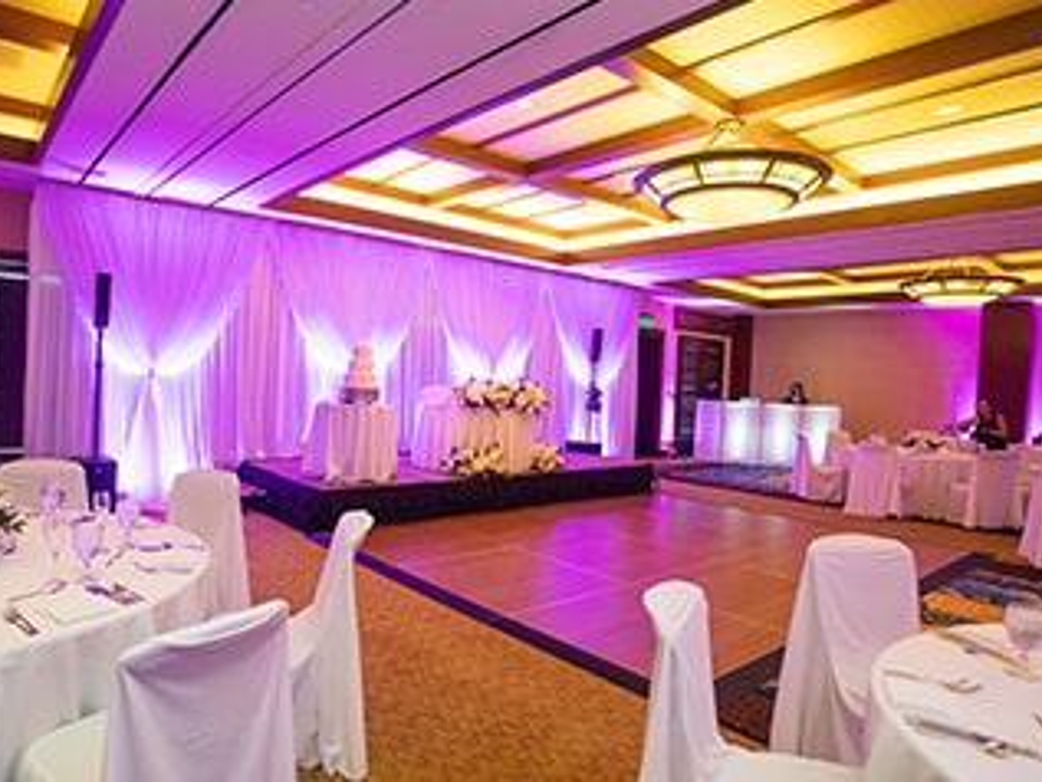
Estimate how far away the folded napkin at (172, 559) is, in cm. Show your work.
Edge pixels: (133, 557), (204, 560)
True size: about 25.7 cm
Size in the image = sqrt((204 - 133)^2 + (560 - 557)^2) = 71 px
Focal length: about 680 px
Distance from the camera = focal length * true size / size in the image = 680 * 25.7 / 71 = 246.1 cm
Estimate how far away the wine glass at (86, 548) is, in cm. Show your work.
Edge pixels: (86, 516), (88, 580)
True size: about 20.5 cm
Size in the image = sqrt((88 - 86)^2 + (580 - 516)^2) = 64 px
Distance from the camera = focal length * true size / size in the image = 680 * 20.5 / 64 = 217.8 cm
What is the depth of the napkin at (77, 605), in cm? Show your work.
Edge pixels: (24, 606), (118, 606)
True size: about 27.0 cm
Size in the image = 118 - 24 = 94 px
Distance from the camera = focal length * true size / size in the image = 680 * 27.0 / 94 = 195.3 cm
